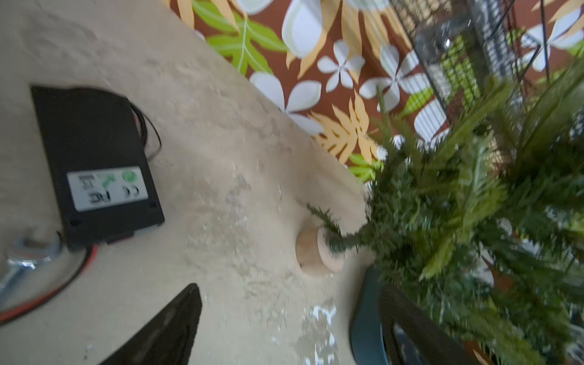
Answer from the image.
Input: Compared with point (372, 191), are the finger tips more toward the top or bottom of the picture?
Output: Bottom.
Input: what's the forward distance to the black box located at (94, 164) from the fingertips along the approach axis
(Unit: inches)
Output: ~4.2 inches.
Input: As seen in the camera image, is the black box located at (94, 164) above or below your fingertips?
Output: Above.
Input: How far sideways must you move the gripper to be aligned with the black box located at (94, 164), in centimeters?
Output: Left: 17.5 centimeters.
